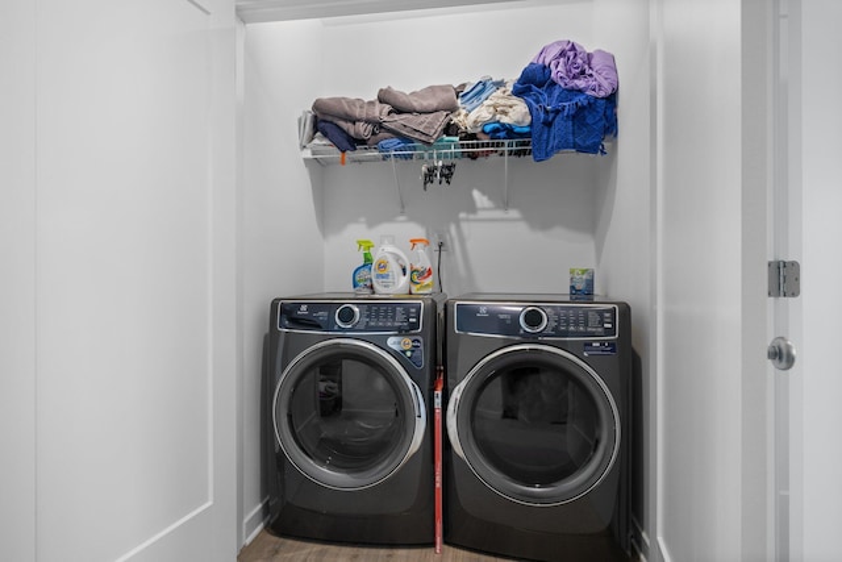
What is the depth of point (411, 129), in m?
2.131
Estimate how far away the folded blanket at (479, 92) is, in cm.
218.8
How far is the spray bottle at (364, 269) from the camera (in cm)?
223.0
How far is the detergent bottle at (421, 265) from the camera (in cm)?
218.2
